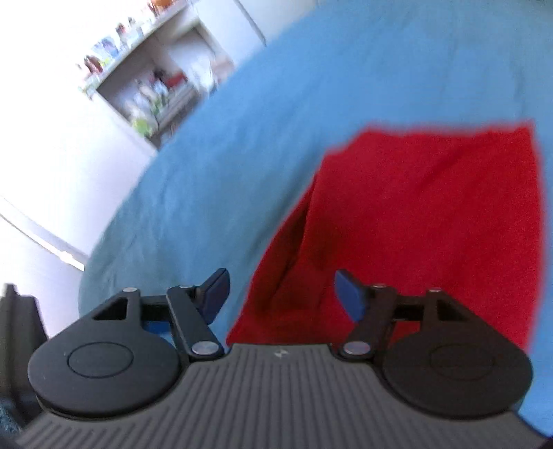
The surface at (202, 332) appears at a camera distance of 6.6 centimeters.
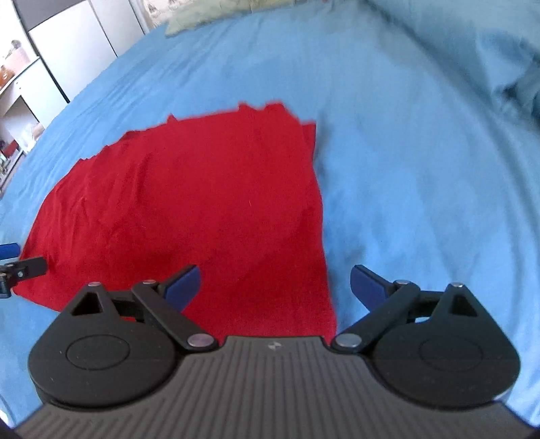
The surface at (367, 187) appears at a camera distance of 21.4 centimeters.
